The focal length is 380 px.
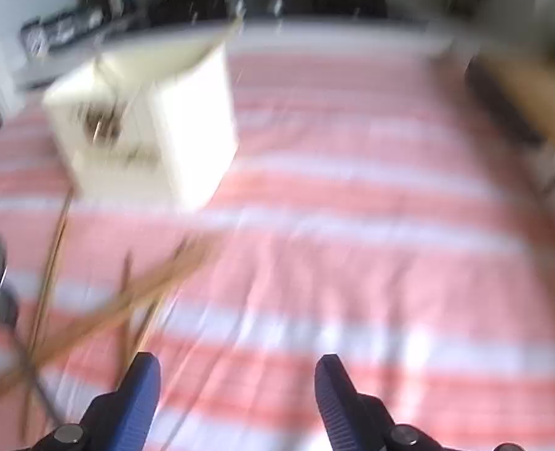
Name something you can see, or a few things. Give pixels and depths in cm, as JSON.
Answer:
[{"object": "chopsticks", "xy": [124, 307], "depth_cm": 26.6}, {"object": "holder", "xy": [150, 130], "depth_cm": 28.2}]

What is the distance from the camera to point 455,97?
1.748 feet

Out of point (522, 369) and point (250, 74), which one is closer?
point (522, 369)

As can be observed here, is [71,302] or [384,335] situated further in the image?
[71,302]

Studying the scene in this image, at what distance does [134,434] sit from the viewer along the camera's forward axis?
0.260ft

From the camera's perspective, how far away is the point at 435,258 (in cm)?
28.8

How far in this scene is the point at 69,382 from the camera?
21.7 cm

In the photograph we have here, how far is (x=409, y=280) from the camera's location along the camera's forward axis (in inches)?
10.73

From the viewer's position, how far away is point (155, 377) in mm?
105

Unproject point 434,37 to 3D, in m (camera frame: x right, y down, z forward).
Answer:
(0.313, -0.370, 0.632)

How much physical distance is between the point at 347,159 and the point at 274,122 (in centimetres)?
12.0

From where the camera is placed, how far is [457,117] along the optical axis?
0.477m

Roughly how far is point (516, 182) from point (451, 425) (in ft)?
0.965

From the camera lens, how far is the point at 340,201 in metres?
0.343

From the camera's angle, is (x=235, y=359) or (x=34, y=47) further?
(x=34, y=47)

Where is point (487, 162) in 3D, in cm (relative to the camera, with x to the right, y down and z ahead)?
(24.8, -7.8, 39.4)

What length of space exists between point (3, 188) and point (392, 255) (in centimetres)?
48.1

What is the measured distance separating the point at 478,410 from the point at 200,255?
0.240 meters
